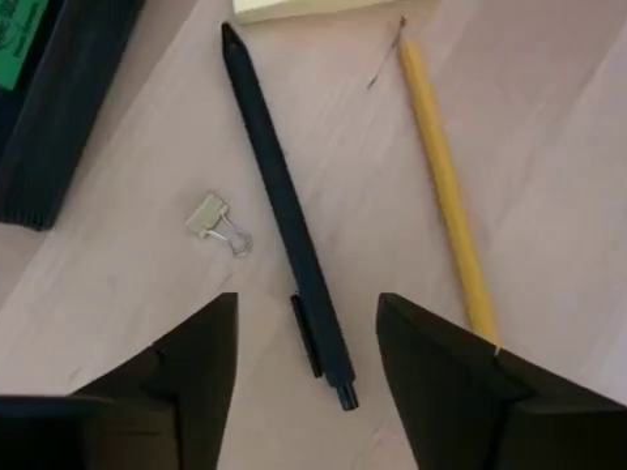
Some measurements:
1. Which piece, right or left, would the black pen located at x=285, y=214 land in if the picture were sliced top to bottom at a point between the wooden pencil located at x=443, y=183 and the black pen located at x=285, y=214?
left
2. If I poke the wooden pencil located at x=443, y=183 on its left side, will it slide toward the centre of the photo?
no
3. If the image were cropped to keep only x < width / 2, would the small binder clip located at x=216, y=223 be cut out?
no
